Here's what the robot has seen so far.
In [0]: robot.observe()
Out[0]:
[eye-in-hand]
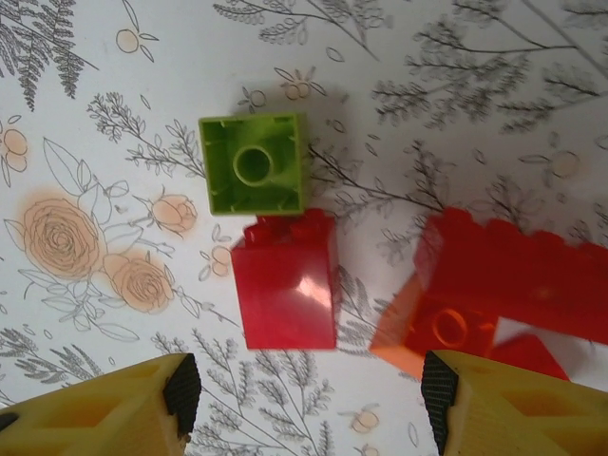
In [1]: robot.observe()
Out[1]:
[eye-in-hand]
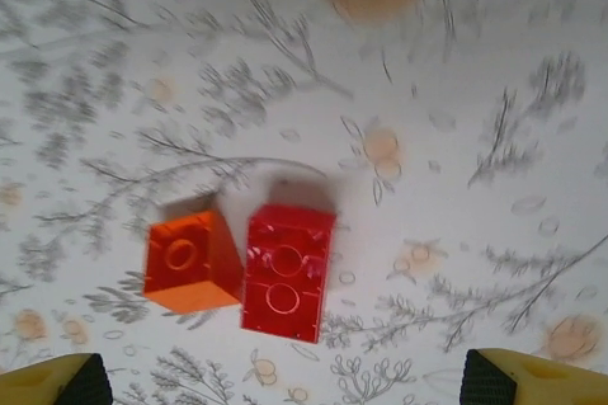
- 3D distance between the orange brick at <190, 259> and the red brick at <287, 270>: 0.039m
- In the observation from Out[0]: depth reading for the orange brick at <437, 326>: 0.127m
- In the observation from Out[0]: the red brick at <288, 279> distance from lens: 0.118m
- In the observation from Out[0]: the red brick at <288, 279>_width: 0.032m
